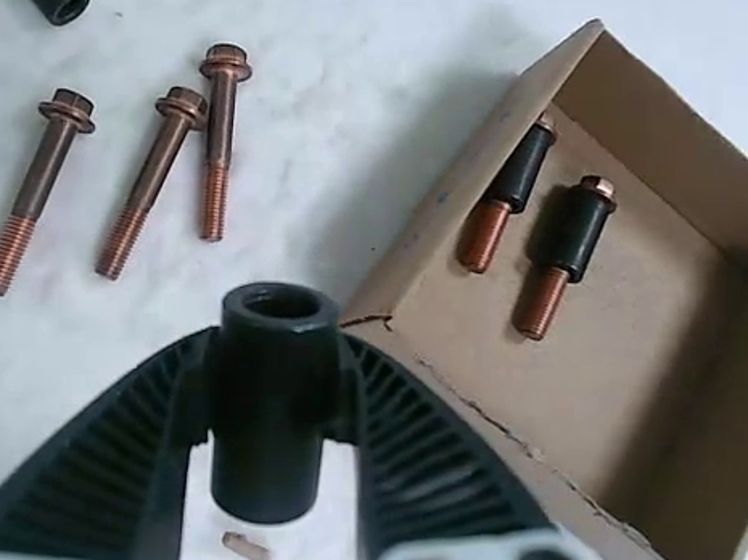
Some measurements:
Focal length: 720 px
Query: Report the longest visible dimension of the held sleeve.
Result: around 4.2 centimetres
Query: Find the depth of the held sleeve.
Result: Close to 11.8 centimetres.
